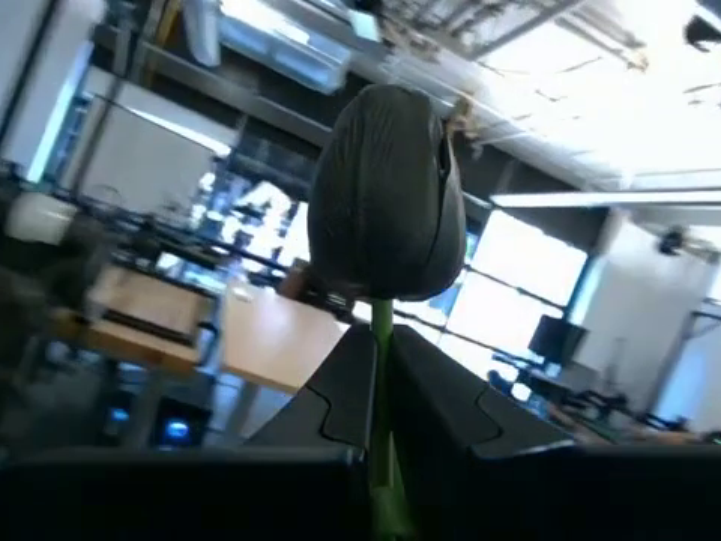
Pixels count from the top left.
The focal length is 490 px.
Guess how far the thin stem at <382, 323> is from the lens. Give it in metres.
0.10 m
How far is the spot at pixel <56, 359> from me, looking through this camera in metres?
2.86 m
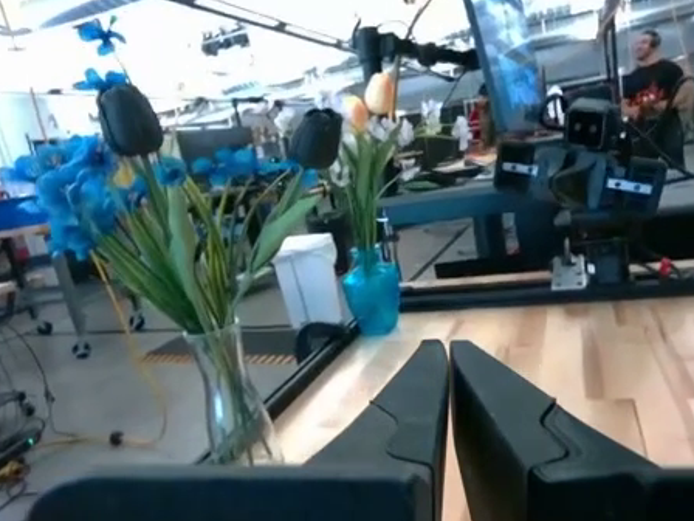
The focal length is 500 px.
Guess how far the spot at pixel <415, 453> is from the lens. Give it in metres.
0.06 m
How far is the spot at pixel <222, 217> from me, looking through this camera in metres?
0.41 m
